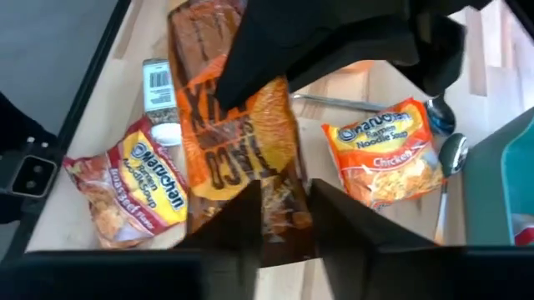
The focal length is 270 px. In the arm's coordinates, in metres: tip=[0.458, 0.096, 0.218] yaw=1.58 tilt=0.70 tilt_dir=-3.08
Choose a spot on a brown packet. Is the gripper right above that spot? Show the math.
Brown packet: at (239, 141)
Going straight down, the gripper lands at: (291, 193)
Gap right in the picture ≈ -0.020 m
Gap up in the picture ≈ 0.020 m
Picture right, in the arm's axes = (cos(yaw), sin(yaw)) = (cos(1.58), sin(1.58)) = (-0.009, 1.000)
Picture up, in the arm's axes = (-sin(yaw), cos(yaw)) = (-1.000, -0.009)
Move = gap right · picture right + gap up · picture up = -0.020 · (-0.009, 1.000) + 0.020 · (-1.000, -0.009) = (-0.020, -0.020) m
Goal = tip + move = (0.458, 0.096) + (-0.020, -0.020) = (0.438, 0.076) m
Distance to move = √((-0.020)² + (-0.020)²) = 0.028 m
Lined up (within 0.02 m)? 0.028 ≥ 0.02, so no
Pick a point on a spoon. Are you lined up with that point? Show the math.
Spoon: at (453, 152)
Going straight down, the gripper lands at: (291, 193)
Gap right in the picture ≈ 0.207 m
Gap up in the picture ≈ 0.086 m
Picture right, in the arm's axes = (cos(yaw), sin(yaw)) = (cos(1.58), sin(1.58)) = (-0.009, 1.000)
Picture up, in the arm's axes = (-sin(yaw), cos(yaw)) = (-1.000, -0.009)
Move = gap right · picture right + gap up · picture up = 0.207 · (-0.009, 1.000) + 0.086 · (-1.000, -0.009) = (-0.088, 0.206) m
Goal = tip + move = (0.458, 0.096) + (-0.088, 0.206) = (0.370, 0.302) m
Distance to move = √((-0.088)² + 0.206²) = 0.224 m
Lined up (within 0.02 m)? 0.224 ≥ 0.02, so no
